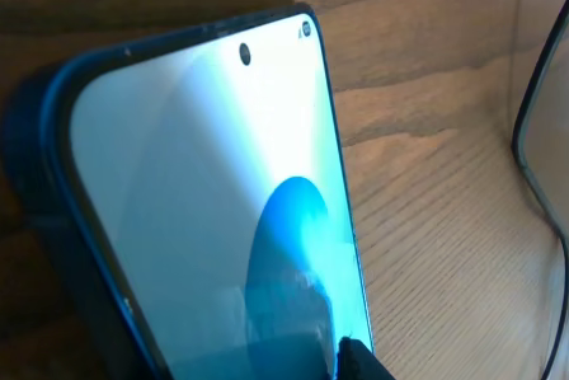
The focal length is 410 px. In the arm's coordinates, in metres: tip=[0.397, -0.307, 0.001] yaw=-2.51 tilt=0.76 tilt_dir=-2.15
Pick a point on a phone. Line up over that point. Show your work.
Phone: at (174, 151)
Where the gripper would land: (272, 360)
Gap right in the image ≈ -0.027 m
Gap up in the image ≈ 0.048 m
Image right, in the arm's axes = (cos(yaw), sin(yaw)) = (cos(-2.51), sin(-2.51)) = (-0.807, -0.590)
Image up, in the arm's axes = (-sin(yaw), cos(yaw)) = (0.590, -0.807)
Move = gap right × image right + gap up × image up = -0.027 × (-0.807, -0.590) + 0.048 × (0.590, -0.807) = (0.050, -0.023) m
Goal = tip + move = (0.397, -0.307) + (0.050, -0.023) = (0.447, -0.330) m
Distance to move = √(0.050² + (-0.023)²) = 0.055 m
Lined up already (within 0.02 m)? 0.055 ≥ 0.02, so no
